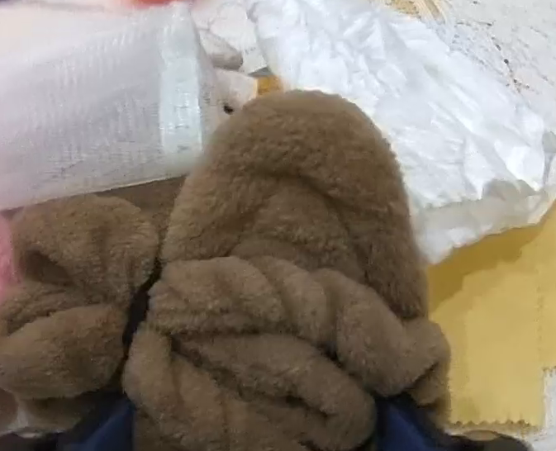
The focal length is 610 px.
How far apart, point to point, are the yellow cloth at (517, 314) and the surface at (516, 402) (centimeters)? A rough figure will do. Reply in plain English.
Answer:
Straight-line distance, the yellow cloth at (517, 314) to the surface at (516, 402): 3cm.
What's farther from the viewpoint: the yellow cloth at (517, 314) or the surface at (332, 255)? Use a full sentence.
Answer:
Between the surface at (332, 255) and the yellow cloth at (517, 314), the one that lies farther from the camera is the yellow cloth at (517, 314).
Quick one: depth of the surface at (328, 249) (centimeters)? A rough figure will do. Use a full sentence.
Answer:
The distance between the camera and the surface at (328, 249) comes out to 12cm.
